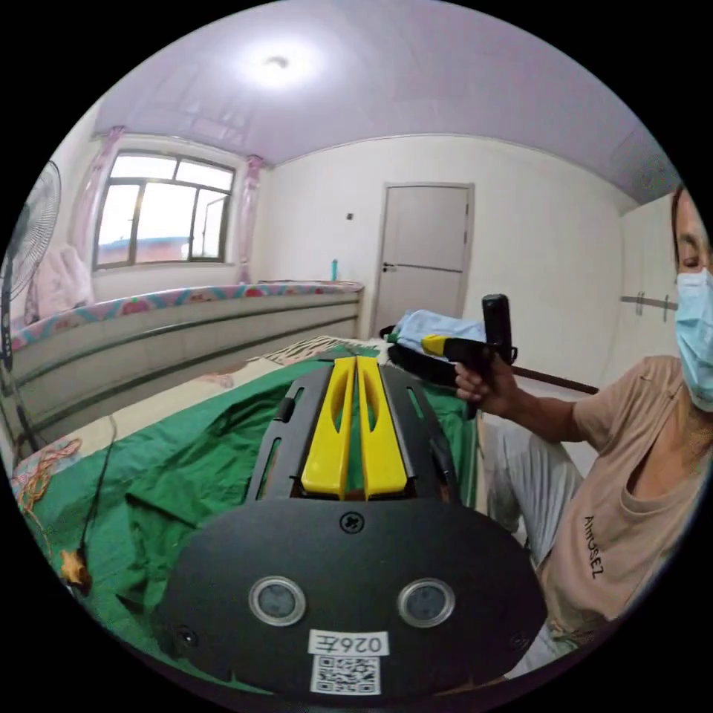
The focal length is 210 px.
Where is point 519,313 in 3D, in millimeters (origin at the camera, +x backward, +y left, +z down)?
(-2005, -1911, -594)

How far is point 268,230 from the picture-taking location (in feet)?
9.989

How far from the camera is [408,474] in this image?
0.065m

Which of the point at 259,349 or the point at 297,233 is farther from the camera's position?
the point at 297,233

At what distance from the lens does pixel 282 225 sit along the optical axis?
2.924m

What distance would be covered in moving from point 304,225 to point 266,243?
34.29 inches

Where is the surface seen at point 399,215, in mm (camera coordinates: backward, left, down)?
(-2293, -524, -1917)

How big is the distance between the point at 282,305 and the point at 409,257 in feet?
5.690

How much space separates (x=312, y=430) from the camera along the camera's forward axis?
0.079m

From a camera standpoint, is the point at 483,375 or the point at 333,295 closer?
the point at 483,375

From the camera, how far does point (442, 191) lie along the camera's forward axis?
1.960 metres

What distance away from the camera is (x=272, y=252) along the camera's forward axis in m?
3.143

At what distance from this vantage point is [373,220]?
2.433 meters

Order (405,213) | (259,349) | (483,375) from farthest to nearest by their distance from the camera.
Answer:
1. (405,213)
2. (259,349)
3. (483,375)

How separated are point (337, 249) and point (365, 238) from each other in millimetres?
449

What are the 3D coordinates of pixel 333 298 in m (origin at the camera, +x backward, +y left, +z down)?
(-2.351, 0.293, -0.756)

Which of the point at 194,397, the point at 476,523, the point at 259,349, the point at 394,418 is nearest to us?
the point at 476,523

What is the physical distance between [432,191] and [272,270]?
2.790 m

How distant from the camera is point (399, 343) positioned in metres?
0.877

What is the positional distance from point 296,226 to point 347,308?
1.695 meters

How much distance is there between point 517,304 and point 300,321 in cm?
246.0

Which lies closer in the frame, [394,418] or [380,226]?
[394,418]

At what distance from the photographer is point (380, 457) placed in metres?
0.070
